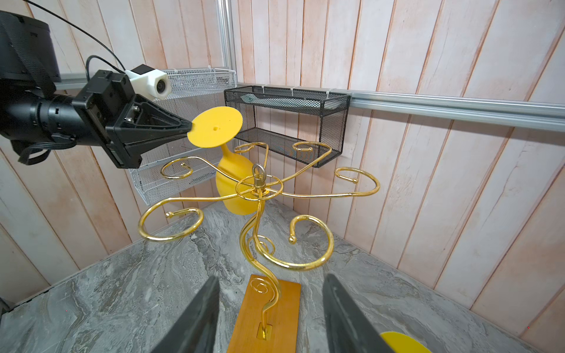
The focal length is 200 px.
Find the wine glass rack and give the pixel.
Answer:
(259, 186)

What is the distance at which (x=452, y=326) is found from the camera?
395mm

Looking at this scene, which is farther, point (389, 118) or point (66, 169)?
point (66, 169)

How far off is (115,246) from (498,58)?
3.318 ft

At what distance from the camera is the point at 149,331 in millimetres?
402

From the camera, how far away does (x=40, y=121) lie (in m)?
0.23

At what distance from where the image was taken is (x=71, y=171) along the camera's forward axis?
0.52m

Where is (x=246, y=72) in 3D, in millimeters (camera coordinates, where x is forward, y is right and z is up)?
(723, -89, 347)

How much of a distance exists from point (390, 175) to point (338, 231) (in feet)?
0.79

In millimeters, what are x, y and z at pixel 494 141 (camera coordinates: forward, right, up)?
(343, 390, 52)

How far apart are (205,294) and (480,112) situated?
0.45 meters

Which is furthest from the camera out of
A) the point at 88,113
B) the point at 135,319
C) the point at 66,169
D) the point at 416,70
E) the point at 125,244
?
the point at 125,244

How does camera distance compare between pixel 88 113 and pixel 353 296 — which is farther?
pixel 353 296

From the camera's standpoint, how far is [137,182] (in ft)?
1.96

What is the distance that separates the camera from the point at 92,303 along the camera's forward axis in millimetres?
453

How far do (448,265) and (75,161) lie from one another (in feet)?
3.10

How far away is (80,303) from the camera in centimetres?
45.4

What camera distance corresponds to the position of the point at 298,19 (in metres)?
0.53

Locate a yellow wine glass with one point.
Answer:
(214, 126)
